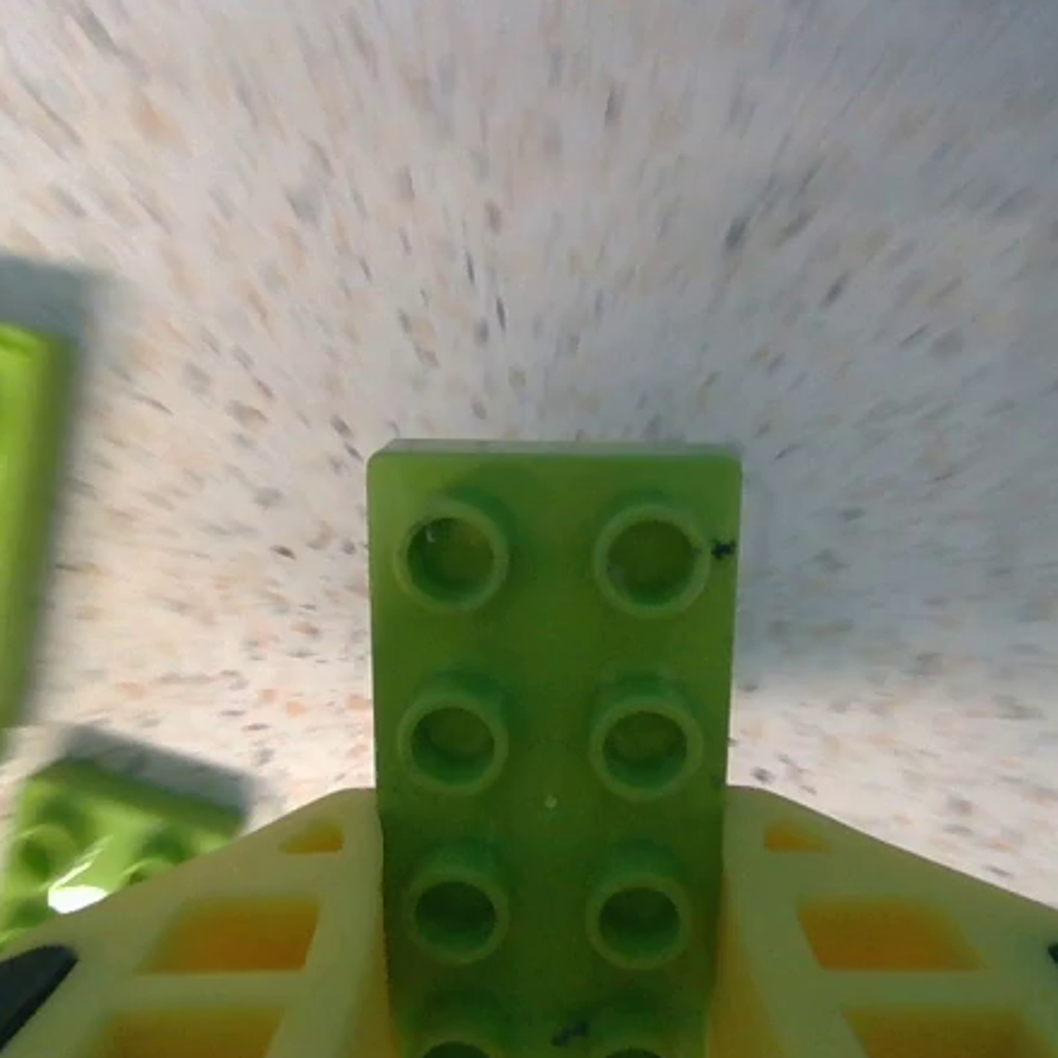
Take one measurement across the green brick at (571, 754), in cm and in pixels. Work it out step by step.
Actual span ~ 3.0 cm
Opposite edges: (377, 754), (726, 754)
Span in the image = 726 - 377 = 349 px
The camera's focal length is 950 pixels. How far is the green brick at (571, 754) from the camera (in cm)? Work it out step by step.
Depth = focal length * actual span / span in the image = 950 * 3.0 / 349 = 8.2 cm
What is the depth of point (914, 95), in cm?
13.3
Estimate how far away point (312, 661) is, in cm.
14.1
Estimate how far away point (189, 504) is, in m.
0.14
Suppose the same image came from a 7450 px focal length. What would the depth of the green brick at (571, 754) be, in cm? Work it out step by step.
Depth = focal length * actual span / span in the image = 7450 * 3.0 / 349 = 64.0 cm
